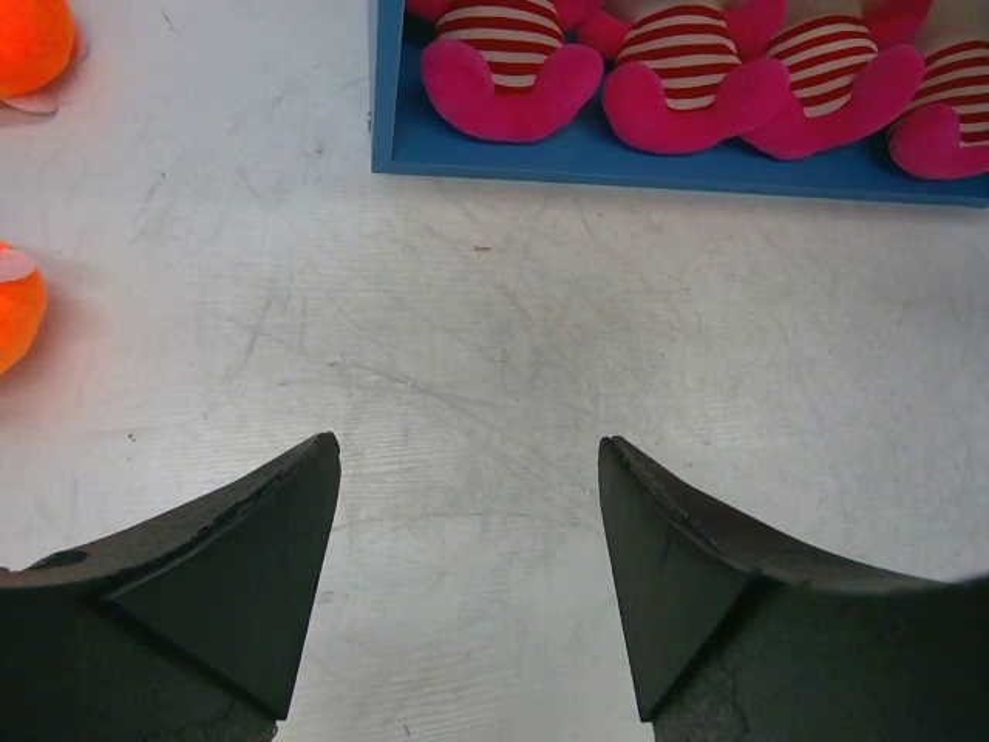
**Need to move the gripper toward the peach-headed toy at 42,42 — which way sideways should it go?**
left

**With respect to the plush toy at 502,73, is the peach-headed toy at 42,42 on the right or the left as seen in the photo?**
left

